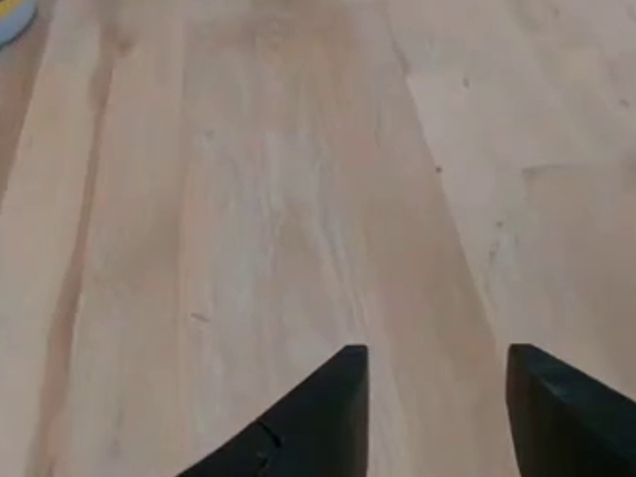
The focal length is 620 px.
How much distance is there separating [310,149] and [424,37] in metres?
0.140

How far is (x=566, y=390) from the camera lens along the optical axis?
0.267ft

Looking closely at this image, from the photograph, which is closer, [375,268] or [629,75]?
[375,268]

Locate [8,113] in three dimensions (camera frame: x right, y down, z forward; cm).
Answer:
(-18.5, -7.5, 39.4)

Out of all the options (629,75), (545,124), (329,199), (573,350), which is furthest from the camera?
(629,75)

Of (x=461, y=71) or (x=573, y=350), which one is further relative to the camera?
(x=461, y=71)

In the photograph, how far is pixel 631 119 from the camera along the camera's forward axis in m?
0.369

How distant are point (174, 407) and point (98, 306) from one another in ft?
0.222

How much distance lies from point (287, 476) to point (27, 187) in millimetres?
332

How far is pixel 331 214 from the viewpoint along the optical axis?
0.328 meters

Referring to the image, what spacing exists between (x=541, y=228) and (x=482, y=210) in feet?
0.106

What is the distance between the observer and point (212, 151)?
1.197 feet

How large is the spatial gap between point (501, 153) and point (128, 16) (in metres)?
0.287

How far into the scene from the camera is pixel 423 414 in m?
0.253

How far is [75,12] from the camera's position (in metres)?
0.468

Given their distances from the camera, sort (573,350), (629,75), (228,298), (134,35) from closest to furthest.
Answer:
(573,350)
(228,298)
(629,75)
(134,35)

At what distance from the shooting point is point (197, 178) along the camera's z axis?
35.0cm

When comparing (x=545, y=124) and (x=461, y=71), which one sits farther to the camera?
(x=461, y=71)

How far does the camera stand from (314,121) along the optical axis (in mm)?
378

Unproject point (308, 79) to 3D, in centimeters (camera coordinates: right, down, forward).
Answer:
(-0.5, -10.3, 40.6)

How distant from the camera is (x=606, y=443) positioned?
0.065m

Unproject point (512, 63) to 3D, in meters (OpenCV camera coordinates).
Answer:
(0.132, -0.118, 0.410)

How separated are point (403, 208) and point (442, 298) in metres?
0.060
